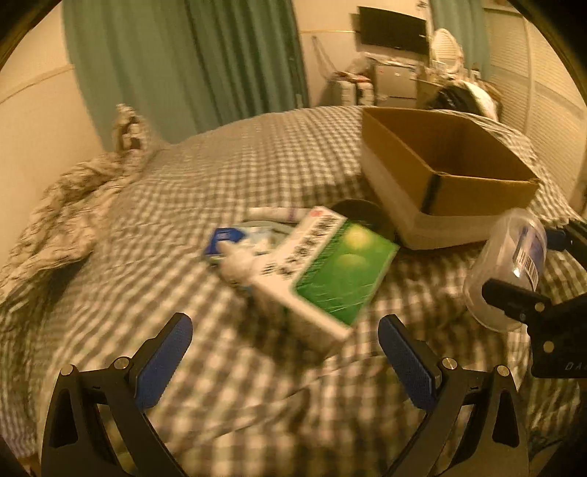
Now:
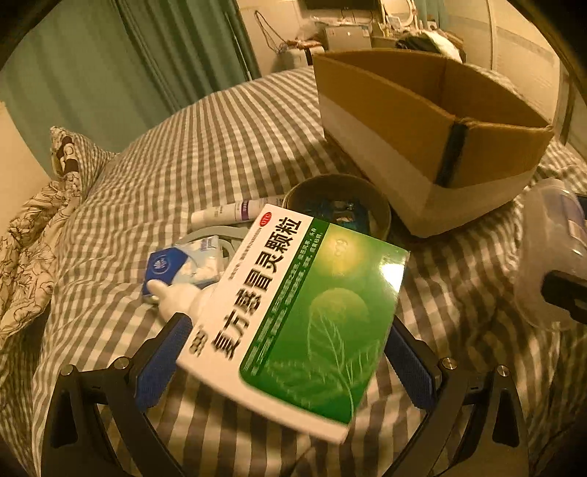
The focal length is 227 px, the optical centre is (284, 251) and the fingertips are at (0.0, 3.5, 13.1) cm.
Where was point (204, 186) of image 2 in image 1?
[259, 190]
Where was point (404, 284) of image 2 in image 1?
[396, 281]
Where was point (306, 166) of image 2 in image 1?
[342, 192]
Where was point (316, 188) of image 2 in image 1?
[345, 208]
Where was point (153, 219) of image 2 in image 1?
[213, 206]
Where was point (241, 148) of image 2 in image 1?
[292, 167]
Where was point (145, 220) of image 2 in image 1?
[205, 205]
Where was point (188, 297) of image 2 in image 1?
[248, 257]
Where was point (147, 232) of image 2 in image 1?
[207, 215]
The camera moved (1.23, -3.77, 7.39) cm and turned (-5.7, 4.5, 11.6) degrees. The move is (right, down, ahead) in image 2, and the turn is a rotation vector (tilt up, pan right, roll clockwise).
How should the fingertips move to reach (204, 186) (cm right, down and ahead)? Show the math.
In image 1: (259, 190)
Lens distortion: too large to triangulate
Depth ≈ 26.8 cm
Right of the camera ≈ -10.3 cm
Down from the camera ≈ -8.3 cm
From the fingertips = (right, down, depth) - fingertips = (-10.3, -8.3, 26.8) - (0.0, 3.5, 13.1) = (-10.3, -11.8, 13.7) cm
Would the fingertips close on that exact spot? no
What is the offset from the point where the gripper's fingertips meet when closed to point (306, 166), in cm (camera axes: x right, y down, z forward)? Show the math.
In image 1: (342, 192)
Lens distortion: small
With the camera's turn undone = (342, 192) rotated by (5.7, -4.5, -11.6) degrees = (310, 159)
Disparity in y = 159 - 166 = -7 px, too small to triangulate
Depth ≈ 24.7 cm
Right of the camera ≈ 2.6 cm
Down from the camera ≈ -9.8 cm
From the fingertips = (right, down, depth) - fingertips = (2.6, -9.8, 24.7) - (0.0, 3.5, 13.1) = (2.6, -13.3, 11.6) cm
Would the fingertips close on that exact spot? no
